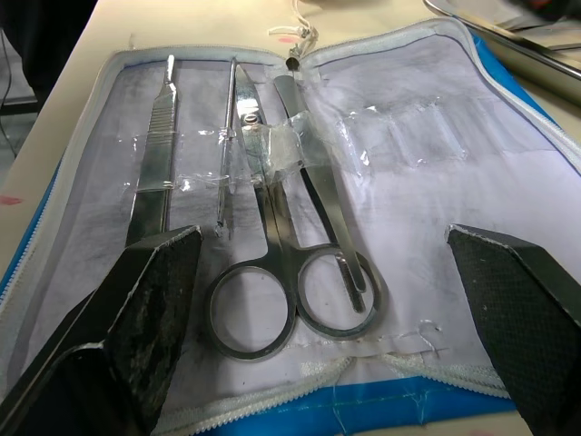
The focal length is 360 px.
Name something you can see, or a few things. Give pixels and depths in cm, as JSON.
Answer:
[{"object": "scalpel handle", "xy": [150, 177], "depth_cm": 11.8}, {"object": "thin probe", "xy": [224, 154], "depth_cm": 12.3}]

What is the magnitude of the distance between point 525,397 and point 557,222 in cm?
6.1

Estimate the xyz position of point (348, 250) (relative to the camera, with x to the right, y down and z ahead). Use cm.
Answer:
(1.6, 0.9, 10.0)

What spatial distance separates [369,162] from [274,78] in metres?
0.06

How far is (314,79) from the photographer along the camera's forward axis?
0.15m

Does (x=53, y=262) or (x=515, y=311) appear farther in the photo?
(x=53, y=262)

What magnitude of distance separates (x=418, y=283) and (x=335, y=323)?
0.085 ft

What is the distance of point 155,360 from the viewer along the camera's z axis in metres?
0.07

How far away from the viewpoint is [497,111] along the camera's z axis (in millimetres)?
137

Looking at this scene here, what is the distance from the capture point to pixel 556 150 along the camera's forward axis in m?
0.12

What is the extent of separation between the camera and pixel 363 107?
0.14 meters

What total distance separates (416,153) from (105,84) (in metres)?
0.12

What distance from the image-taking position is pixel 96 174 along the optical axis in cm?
11.7

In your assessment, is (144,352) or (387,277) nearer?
(144,352)

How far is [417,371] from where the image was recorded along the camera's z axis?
0.08 meters

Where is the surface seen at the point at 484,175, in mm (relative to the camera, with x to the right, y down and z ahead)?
(64, -14, 117)

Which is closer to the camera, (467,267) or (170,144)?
(467,267)

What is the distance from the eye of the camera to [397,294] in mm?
94
